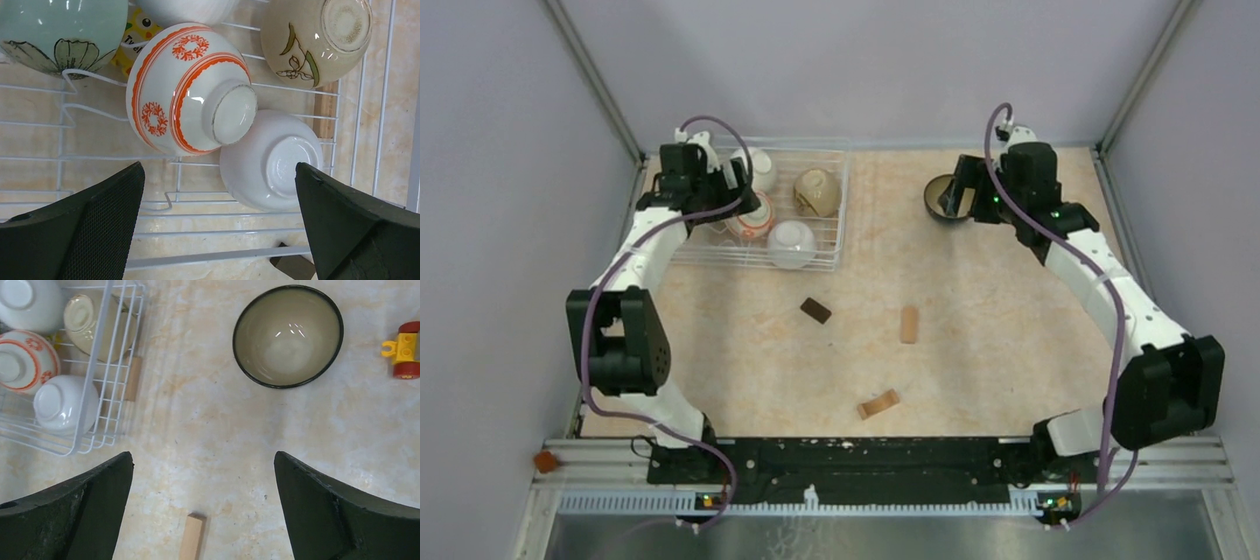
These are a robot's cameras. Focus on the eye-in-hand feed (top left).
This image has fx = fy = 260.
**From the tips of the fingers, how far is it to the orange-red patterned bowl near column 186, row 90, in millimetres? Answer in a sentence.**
The separation between the fingertips and the orange-red patterned bowl near column 186, row 90 measures 61 mm.

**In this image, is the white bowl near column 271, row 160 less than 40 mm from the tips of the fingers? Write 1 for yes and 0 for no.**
0

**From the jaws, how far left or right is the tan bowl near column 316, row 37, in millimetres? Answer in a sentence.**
The left/right gap between the gripper fingers and the tan bowl near column 316, row 37 measures 88 mm to the right.

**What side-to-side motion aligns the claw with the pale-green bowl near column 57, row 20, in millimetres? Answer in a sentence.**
Seen from the wrist camera, the pale-green bowl near column 57, row 20 is offset from the fingertips by 101 mm to the left.

